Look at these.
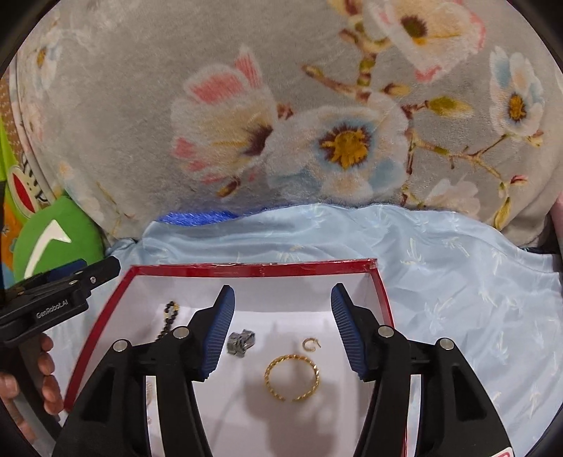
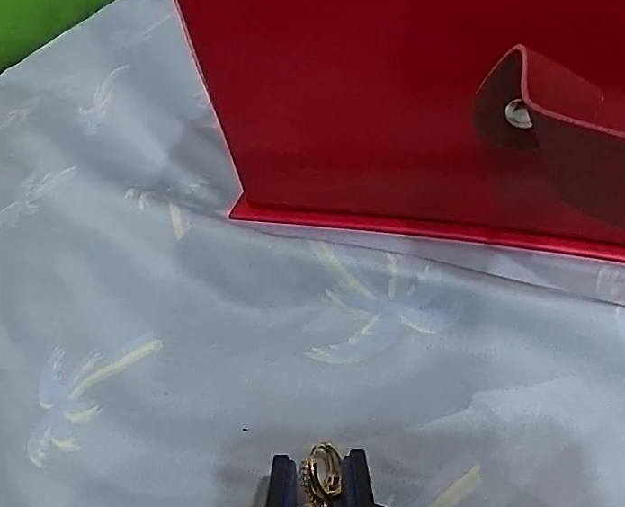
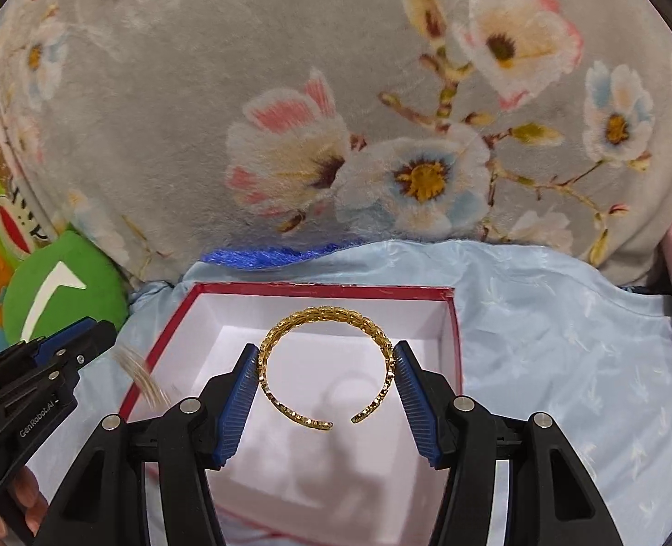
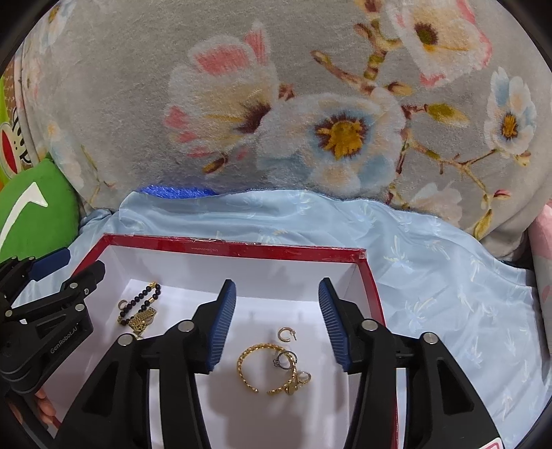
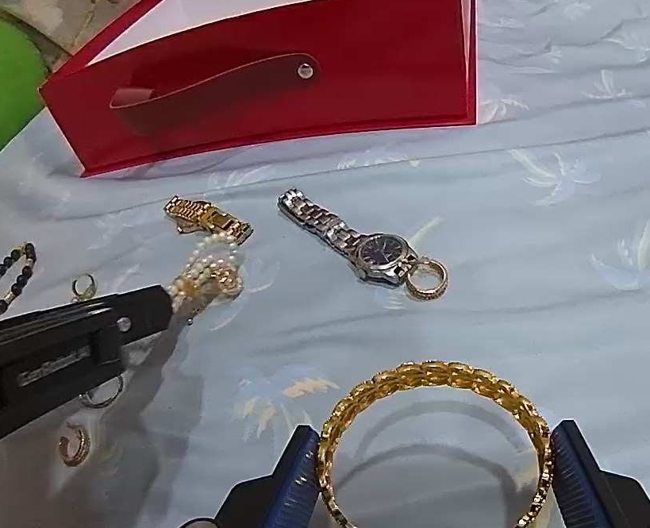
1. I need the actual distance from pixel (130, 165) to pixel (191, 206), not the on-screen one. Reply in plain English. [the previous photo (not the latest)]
They're about 0.167 m apart.
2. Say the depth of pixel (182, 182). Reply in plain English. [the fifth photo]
Approximately 0.314 m.
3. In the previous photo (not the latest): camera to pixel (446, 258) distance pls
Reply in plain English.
That's 0.243 m.
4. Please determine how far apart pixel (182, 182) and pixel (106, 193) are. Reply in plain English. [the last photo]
It's about 0.074 m.
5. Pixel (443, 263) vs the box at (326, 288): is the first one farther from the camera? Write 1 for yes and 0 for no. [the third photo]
1
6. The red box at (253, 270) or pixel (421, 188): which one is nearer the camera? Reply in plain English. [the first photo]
Pretty sure it's the red box at (253, 270).
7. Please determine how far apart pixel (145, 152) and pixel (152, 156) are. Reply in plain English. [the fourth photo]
Roughly 0.016 m.
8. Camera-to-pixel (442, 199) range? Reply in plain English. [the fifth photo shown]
0.235 m from the camera.
